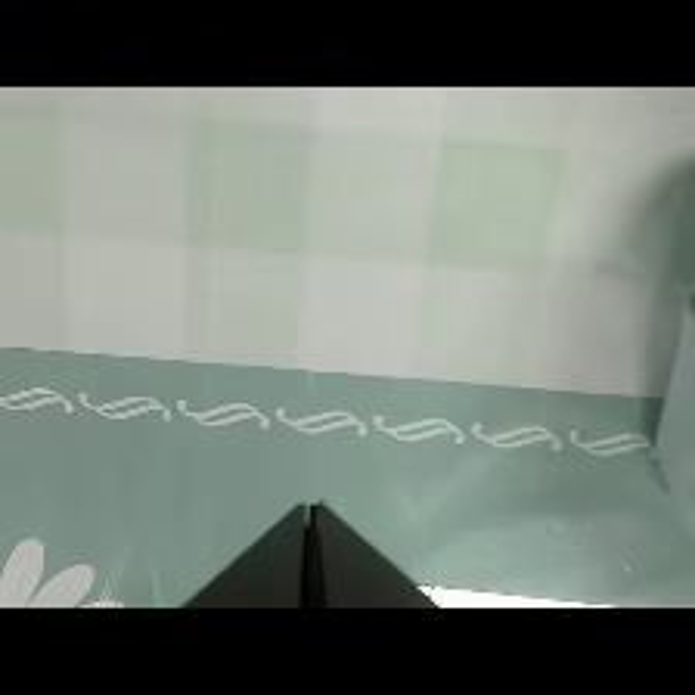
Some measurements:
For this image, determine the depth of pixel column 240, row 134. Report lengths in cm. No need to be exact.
Around 24cm.
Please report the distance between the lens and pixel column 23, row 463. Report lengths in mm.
Close to 285mm.
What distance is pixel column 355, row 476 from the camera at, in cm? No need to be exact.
Depth: 28cm.
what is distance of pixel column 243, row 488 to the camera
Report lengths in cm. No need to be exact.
Roughly 29cm.
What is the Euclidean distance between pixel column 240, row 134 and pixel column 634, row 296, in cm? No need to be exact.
It comes to 15cm.
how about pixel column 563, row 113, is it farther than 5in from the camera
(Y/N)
Y
